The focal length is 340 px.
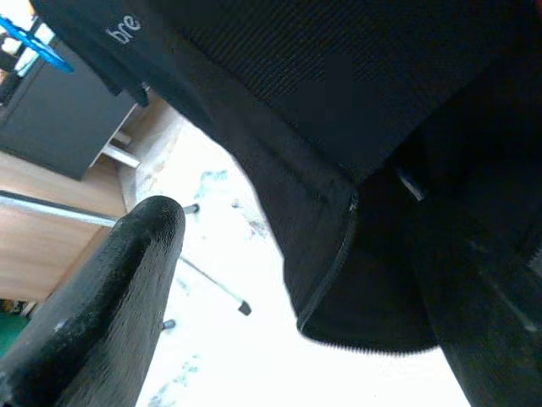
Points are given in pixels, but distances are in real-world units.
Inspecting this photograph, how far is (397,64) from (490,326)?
0.181 ft

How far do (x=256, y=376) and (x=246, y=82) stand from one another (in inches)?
33.86

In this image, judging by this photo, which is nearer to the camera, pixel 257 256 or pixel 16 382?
pixel 16 382

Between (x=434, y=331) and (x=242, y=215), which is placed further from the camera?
(x=242, y=215)

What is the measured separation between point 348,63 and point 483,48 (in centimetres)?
2.6

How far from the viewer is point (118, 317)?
5.9 centimetres

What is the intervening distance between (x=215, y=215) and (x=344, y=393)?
1.950 ft

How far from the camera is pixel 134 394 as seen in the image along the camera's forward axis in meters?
0.072

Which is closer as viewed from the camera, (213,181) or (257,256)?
(257,256)

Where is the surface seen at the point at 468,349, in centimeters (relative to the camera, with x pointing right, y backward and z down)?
(4.1, -7.0, 3.0)

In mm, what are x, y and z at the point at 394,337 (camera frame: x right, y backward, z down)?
(32, -87, 35)

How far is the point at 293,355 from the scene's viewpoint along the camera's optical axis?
0.779m

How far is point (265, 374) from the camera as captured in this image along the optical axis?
805mm

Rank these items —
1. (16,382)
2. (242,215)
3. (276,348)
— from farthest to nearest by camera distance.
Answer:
(242,215) → (276,348) → (16,382)

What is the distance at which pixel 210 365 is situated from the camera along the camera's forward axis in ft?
2.943

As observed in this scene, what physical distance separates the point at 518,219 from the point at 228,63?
8.4cm

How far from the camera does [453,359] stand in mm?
76

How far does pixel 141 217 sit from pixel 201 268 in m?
0.969

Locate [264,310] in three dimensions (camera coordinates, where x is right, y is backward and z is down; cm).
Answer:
(-2.0, -85.5, 26.8)

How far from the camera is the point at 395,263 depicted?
0.297 feet

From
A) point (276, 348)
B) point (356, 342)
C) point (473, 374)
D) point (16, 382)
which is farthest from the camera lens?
point (276, 348)

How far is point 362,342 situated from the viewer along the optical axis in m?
0.089

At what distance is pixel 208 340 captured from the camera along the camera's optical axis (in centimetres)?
92.4
